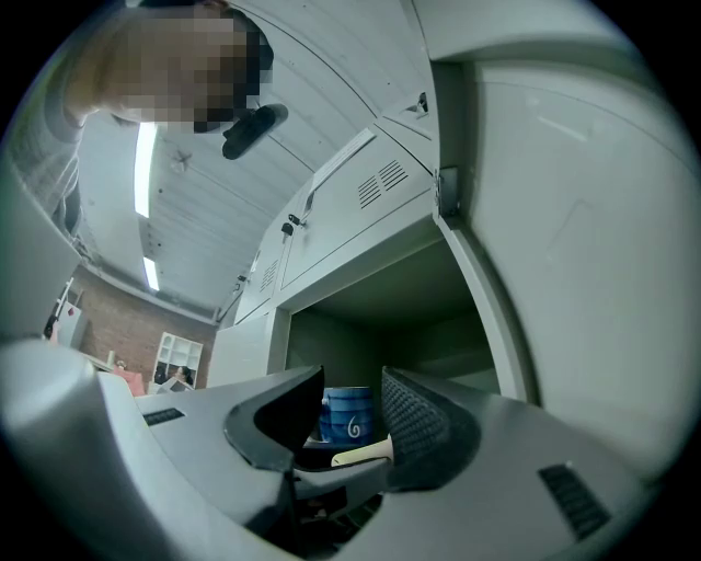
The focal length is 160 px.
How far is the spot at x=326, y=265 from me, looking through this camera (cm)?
19 centimetres

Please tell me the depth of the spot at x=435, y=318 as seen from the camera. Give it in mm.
394 millimetres

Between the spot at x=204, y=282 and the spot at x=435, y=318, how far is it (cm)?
384 centimetres

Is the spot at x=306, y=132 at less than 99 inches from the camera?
yes

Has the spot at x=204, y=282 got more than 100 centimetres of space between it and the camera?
yes

